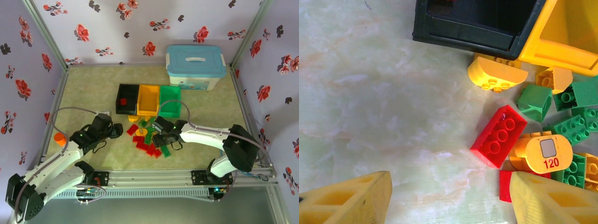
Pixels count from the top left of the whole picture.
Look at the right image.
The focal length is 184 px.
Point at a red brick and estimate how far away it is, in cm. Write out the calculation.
Pixel: (499, 135)
Opposite edges: (486, 126), (513, 145)
Apparent span = √((513 - 486)² + (145 - 126)²) = 33 px
True span ≈ 3.5 cm
Distance = focal length · true span / apparent span = 184 · 3.5 / 33 = 19.5 cm
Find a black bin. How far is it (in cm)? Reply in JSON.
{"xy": [471, 32], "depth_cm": 18.9}
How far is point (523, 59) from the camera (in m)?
0.21
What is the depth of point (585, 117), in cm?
23.7
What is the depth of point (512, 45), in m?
0.20
